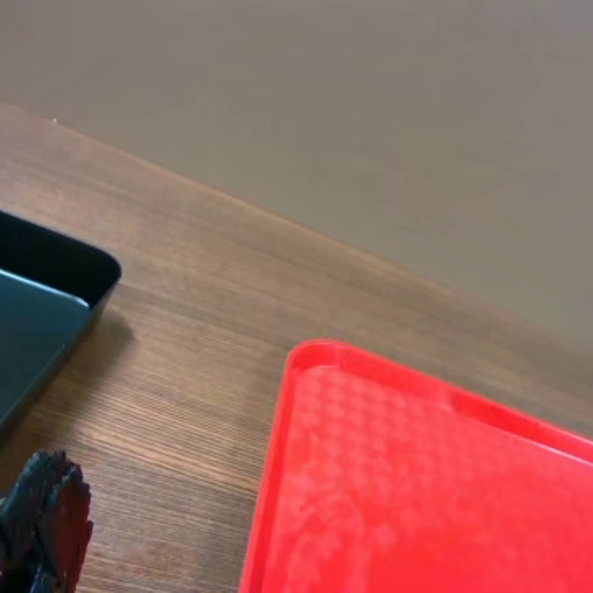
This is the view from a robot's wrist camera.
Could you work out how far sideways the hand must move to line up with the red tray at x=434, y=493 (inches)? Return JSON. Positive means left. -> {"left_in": -2.1}
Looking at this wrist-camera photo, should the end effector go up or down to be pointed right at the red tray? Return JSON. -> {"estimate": "down"}
